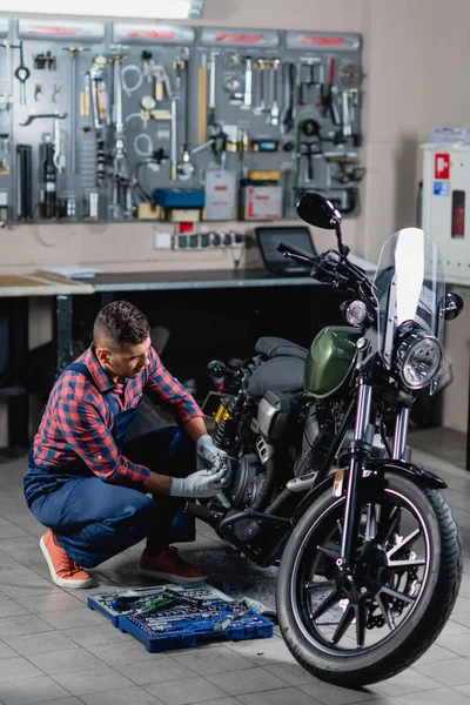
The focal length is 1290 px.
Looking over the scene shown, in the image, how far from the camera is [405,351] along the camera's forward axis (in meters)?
3.54

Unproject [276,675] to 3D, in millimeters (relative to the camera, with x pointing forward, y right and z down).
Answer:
(3650, 118, 916)

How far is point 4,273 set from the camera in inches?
263

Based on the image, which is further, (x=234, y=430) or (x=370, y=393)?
(x=234, y=430)

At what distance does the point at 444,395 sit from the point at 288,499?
11.2 ft

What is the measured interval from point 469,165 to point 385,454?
290cm

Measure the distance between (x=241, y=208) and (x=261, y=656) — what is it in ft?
12.6

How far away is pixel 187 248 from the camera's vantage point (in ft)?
23.3

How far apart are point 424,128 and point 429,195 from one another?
76 centimetres

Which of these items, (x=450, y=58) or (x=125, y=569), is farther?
(x=450, y=58)

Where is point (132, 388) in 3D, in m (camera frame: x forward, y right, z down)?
(4.32, -0.35, 0.12)

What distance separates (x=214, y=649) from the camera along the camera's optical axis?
12.6ft

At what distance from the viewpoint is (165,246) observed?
7043mm

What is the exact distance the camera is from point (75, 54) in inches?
263

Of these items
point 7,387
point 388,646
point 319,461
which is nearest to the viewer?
point 388,646

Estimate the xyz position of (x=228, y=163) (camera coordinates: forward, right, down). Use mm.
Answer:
(7141, -36, -1048)

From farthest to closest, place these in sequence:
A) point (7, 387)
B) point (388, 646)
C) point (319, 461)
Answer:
point (7, 387), point (319, 461), point (388, 646)

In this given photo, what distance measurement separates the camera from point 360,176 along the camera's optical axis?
292 inches

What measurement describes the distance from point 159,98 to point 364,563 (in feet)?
12.9

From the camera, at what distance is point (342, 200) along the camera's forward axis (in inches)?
292

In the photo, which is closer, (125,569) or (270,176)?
(125,569)

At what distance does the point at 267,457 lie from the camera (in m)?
4.26

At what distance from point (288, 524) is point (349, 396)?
0.48 m
